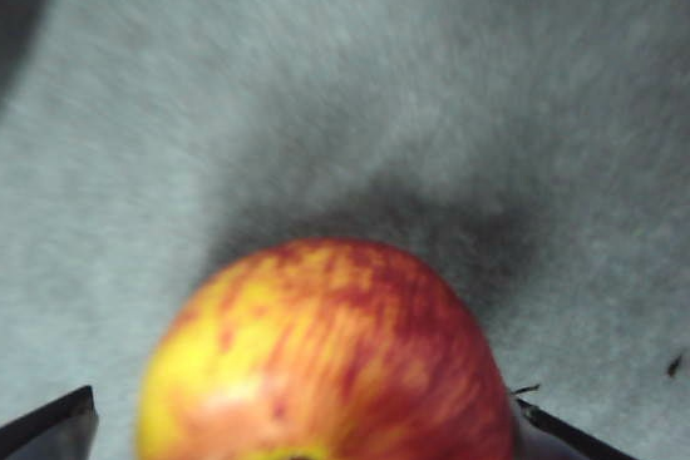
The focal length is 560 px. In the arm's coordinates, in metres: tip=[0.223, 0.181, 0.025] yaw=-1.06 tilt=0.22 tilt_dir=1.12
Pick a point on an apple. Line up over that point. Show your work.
Apple: pixel (353, 335)
Going straight down, the gripper lands at: (297, 403)
Error right in the image ≈ 0.013 m
Error up in the image ≈ 0.026 m
Image right, in the arm's axes = (cos(yaw), sin(yaw)) = (cos(-1.06), sin(-1.06)) = (0.489, -0.872)
Image up, in the arm's axes = (-sin(yaw), cos(yaw)) = (0.872, 0.489)
Move = error right * image right + error up * image up = 0.013 * (0.489, -0.872) + 0.026 * (0.872, 0.489) = (0.029, 0.001) m
Goal = tip + move = (0.223, 0.181) + (0.029, 0.001) = (0.252, 0.182) m
Distance to move = sqrt(0.029^2 + 0.001^2) = 0.029 m
Already lined up (within 0.02 m)? 0.029 >= 0.02, so no
